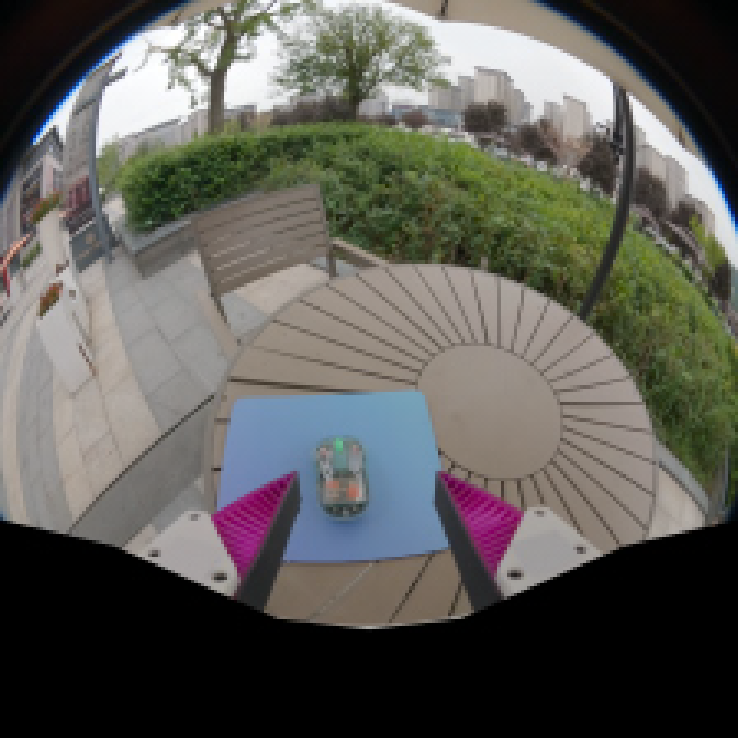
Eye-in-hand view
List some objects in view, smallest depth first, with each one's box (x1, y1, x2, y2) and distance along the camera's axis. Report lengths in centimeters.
- transparent computer mouse: [316, 435, 369, 521], 29.1 cm
- blue mat: [217, 392, 448, 563], 33.4 cm
- brown wooden chair: [191, 184, 385, 323], 82.7 cm

